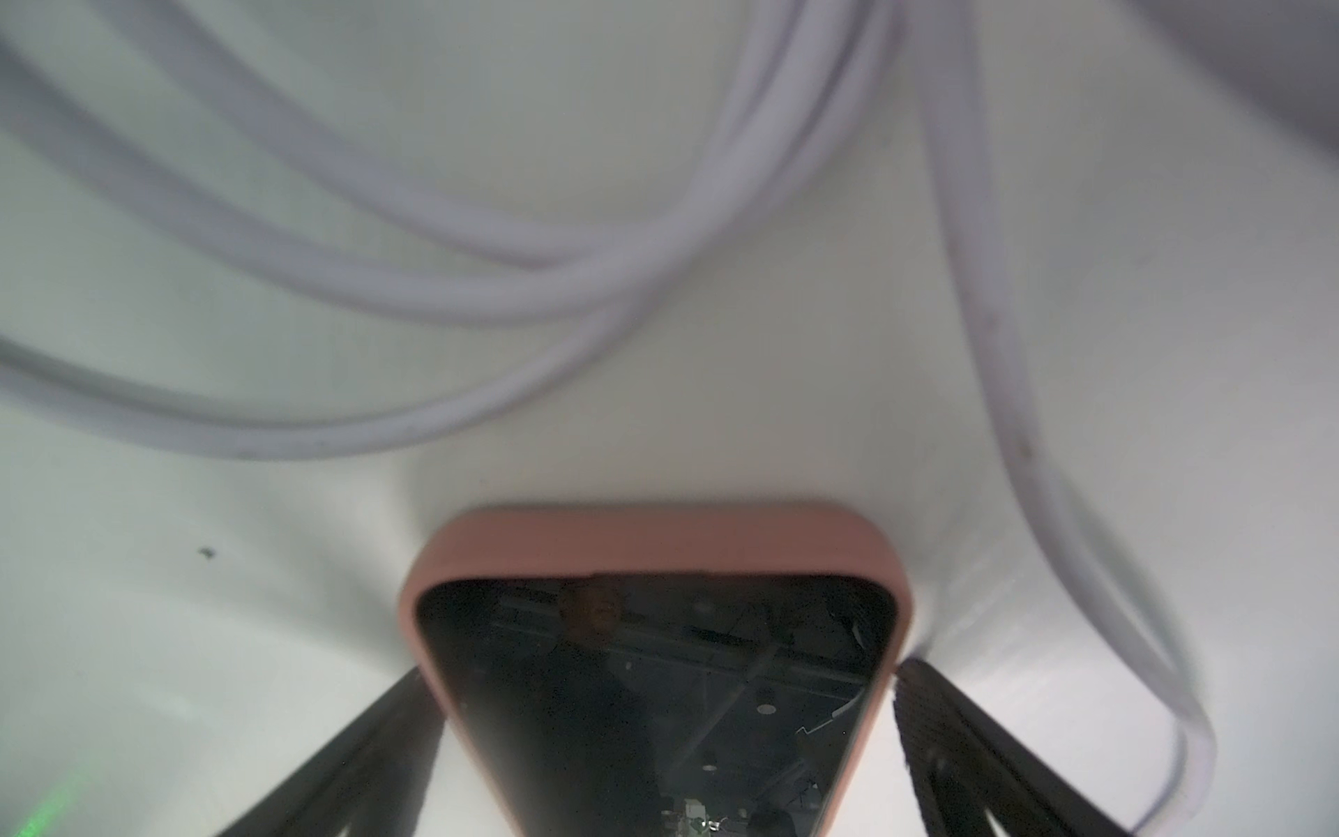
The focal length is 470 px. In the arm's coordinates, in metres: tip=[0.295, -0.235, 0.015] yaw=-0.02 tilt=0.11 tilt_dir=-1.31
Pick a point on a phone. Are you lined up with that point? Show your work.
Phone: at (657, 655)
Spot straight below the gripper: (668, 681)
Gap right in the image ~ -0.002 m
Gap up in the image ~ 0.023 m
Image right, in the arm's axes = (cos(yaw), sin(yaw)) = (cos(-0.02), sin(-0.02)) = (1.000, -0.020)
Image up, in the arm's axes = (-sin(yaw), cos(yaw)) = (0.020, 1.000)
Move = gap right * image right + gap up * image up = -0.002 * (1.000, -0.020) + 0.023 * (0.020, 1.000) = (-0.002, 0.023) m
New position = tip + move = (0.295, -0.235) + (-0.002, 0.023) = (0.293, -0.212) m
Length of the move = sqrt((-0.002)**2 + 0.023**2) = 0.023 m
Lined up (within 0.02 m)? 0.023 >= 0.02, so no
